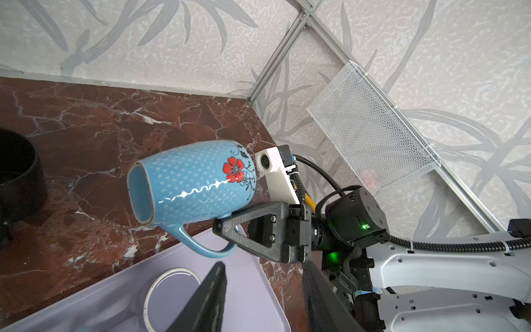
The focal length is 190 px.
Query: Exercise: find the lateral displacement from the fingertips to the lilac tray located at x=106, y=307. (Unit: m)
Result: Roughly 0.221 m left for the lilac tray located at x=106, y=307.
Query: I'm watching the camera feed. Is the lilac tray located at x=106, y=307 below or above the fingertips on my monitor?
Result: In the photo, the lilac tray located at x=106, y=307 is below the fingertips.
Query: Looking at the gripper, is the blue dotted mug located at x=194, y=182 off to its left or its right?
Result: That's left.
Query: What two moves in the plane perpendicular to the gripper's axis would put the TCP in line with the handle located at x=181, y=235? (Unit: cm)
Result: The in-plane displacement from the gripper axis to the handle located at x=181, y=235 amounts to 7.3 cm left and 4.0 cm down.
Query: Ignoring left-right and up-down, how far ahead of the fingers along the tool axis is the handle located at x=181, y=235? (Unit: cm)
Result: 6.2 cm along the approach axis.
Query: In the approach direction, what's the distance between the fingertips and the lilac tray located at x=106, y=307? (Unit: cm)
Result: Something like 9.1 cm.
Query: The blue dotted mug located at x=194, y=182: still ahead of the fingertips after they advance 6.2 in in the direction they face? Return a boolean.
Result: False
